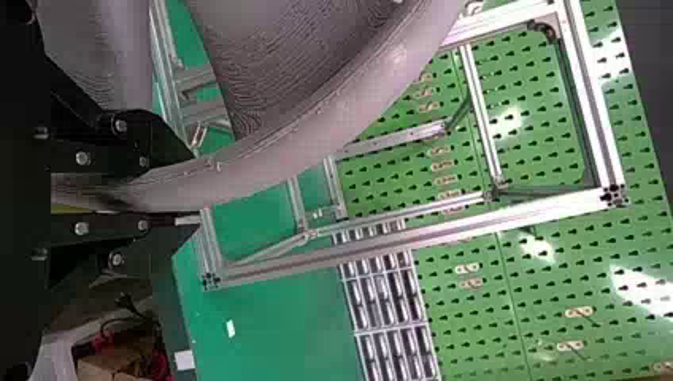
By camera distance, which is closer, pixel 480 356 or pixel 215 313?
pixel 215 313

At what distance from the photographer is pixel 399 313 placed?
101.6 centimetres

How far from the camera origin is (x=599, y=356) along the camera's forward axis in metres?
1.061

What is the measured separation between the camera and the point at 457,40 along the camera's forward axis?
1.093ft

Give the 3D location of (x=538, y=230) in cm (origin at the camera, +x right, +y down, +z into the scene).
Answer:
(64.0, 11.9, 108.5)

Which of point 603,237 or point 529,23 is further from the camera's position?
point 603,237

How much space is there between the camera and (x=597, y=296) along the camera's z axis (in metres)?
1.061

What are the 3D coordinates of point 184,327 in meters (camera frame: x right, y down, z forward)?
(-0.157, 0.137, 0.348)

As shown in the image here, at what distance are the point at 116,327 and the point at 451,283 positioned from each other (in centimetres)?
96.9

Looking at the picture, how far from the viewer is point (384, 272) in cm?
102.6

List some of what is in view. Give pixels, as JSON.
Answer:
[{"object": "wheel", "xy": [318, 146]}]

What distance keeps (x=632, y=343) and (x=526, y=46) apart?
0.984 metres

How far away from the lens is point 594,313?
3.487 feet

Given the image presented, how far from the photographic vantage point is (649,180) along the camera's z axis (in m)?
1.030

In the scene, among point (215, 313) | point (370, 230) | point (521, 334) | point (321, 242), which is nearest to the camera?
point (215, 313)

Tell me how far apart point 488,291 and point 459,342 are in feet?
0.644

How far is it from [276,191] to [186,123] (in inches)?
12.78

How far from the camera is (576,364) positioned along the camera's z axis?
1.072 m
